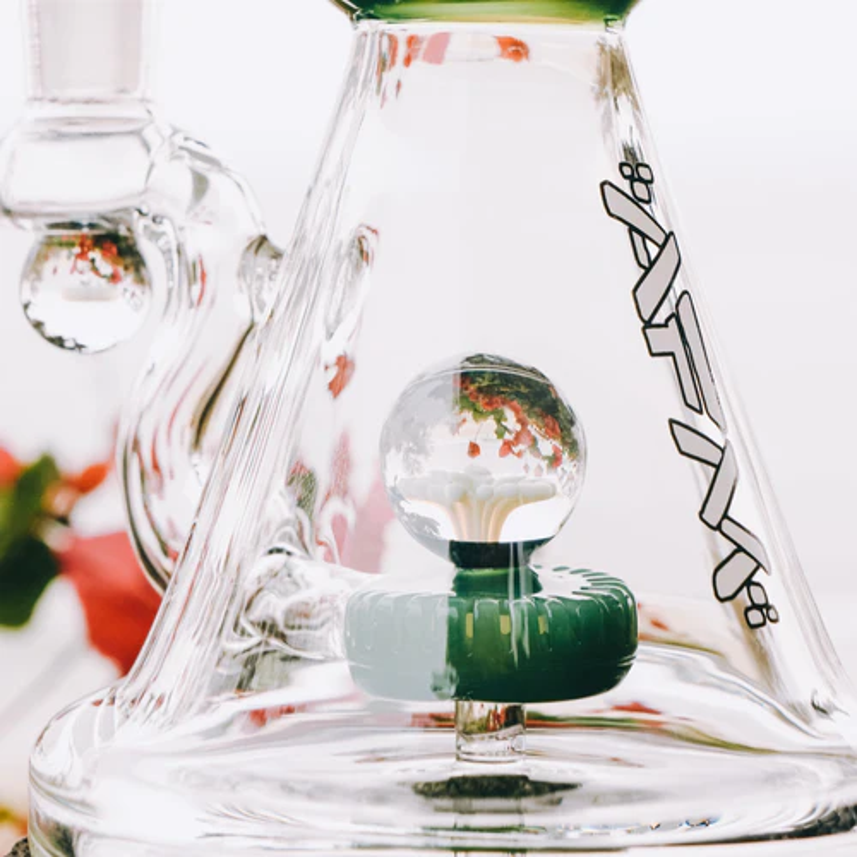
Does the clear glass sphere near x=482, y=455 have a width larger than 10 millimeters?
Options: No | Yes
Yes
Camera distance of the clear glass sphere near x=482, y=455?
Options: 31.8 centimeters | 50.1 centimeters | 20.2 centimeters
31.8 centimeters
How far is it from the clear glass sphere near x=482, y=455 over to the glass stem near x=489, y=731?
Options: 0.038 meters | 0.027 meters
0.038 meters
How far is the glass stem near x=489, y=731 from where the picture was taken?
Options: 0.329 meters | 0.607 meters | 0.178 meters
0.329 meters
